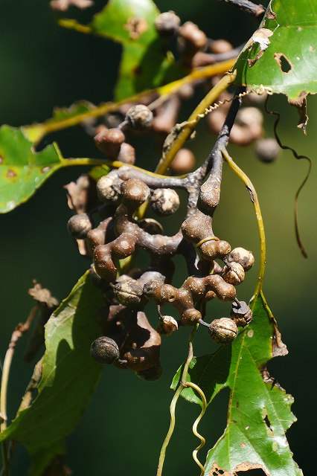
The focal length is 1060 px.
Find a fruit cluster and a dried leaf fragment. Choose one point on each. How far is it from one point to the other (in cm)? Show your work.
Fruit cluster: pixel (161, 252), depth ≈ 25.9 cm
Dried leaf fragment: pixel (301, 109), depth ≈ 26.2 cm
Difference in the image plane ≈ 5.0 cm
Depth difference = 26.2 − 25.9 = 0.3 cm
Straight-line distance = √(difference in the image plane² + depth difference²) = √(5.0² + 0.3²) = 5.0 cm
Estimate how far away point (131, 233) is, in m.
0.26
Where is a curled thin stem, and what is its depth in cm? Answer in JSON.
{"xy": [257, 214], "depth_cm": 26.6}
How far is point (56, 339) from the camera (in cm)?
28.6
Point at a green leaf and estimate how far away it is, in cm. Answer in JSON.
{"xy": [248, 400], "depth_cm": 27.2}
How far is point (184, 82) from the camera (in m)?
0.33
